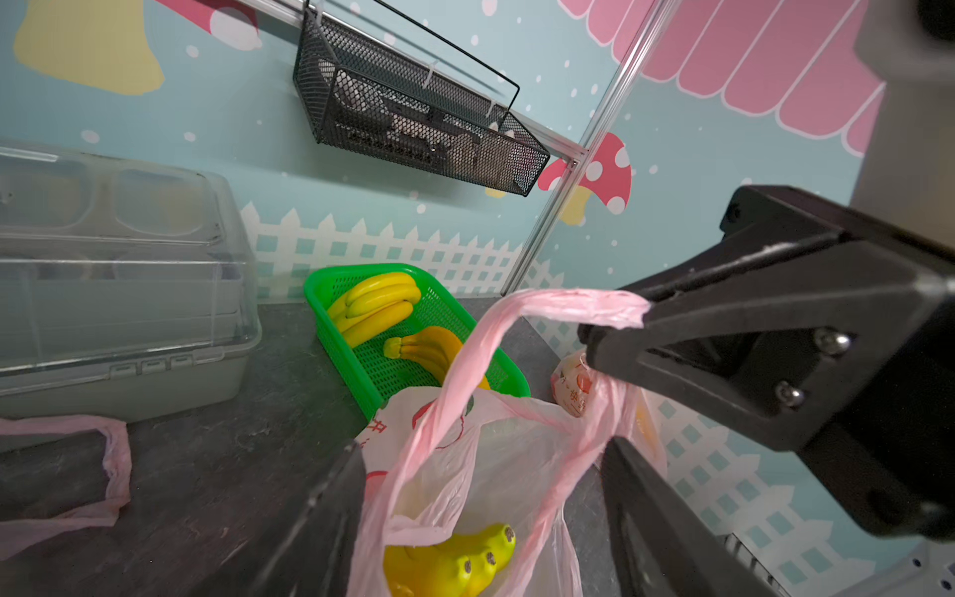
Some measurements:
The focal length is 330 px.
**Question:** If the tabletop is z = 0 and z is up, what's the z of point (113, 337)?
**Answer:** 13.7 centimeters.

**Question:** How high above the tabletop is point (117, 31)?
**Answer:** 32.1 centimeters.

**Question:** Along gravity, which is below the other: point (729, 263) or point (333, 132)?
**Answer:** Point (333, 132).

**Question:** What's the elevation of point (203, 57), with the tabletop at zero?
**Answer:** 32.6 centimeters.

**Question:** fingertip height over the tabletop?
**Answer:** 35.5 centimeters.

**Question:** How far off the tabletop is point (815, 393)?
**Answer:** 41.2 centimeters.

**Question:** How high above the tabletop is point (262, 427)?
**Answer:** 0.0 centimeters.

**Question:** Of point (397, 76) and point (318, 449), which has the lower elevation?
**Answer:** Point (318, 449).

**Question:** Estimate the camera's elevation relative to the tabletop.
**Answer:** 43.7 centimeters.

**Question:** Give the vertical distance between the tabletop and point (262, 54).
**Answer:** 35.4 centimeters.

